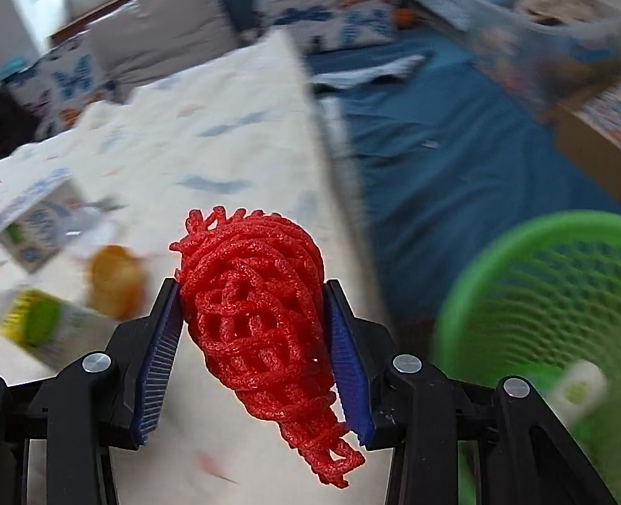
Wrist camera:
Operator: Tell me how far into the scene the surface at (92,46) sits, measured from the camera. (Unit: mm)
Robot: From where the picture was taken, the surface at (92,46) is about 1326 millimeters away.
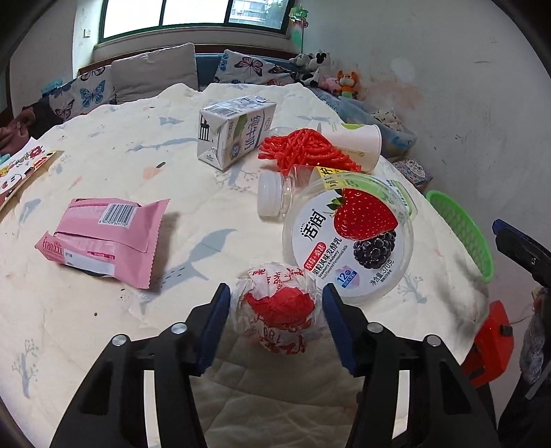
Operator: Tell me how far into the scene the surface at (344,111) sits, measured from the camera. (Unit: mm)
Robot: From where the picture was taken, the surface at (344,111) is about 1002 millimeters away.
